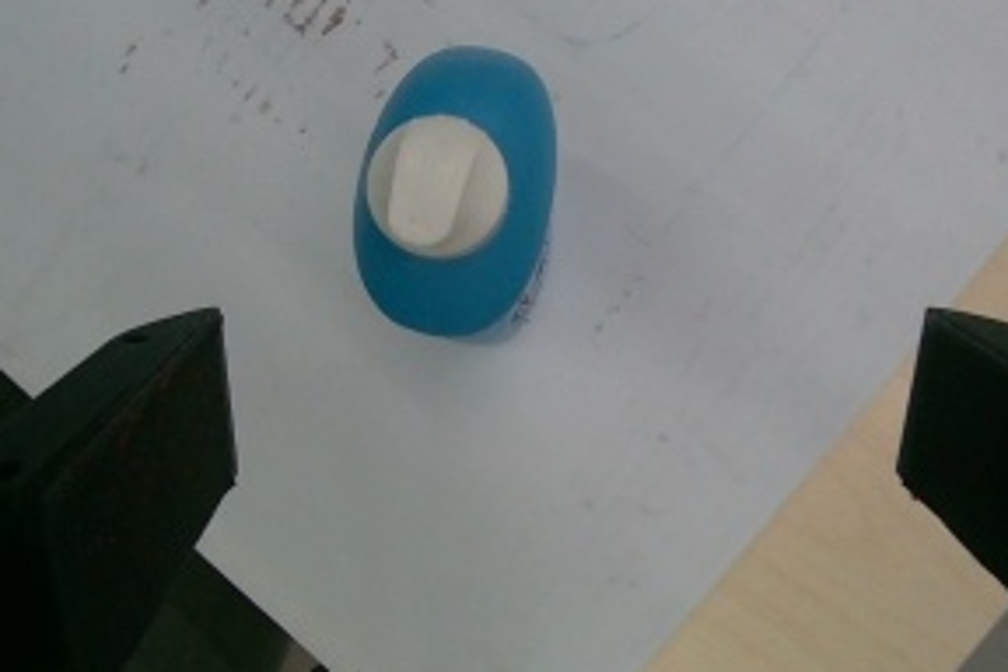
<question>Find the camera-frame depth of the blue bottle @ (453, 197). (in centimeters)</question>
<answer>about 16.5 cm</answer>
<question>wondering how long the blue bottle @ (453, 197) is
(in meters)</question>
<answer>about 0.079 m</answer>
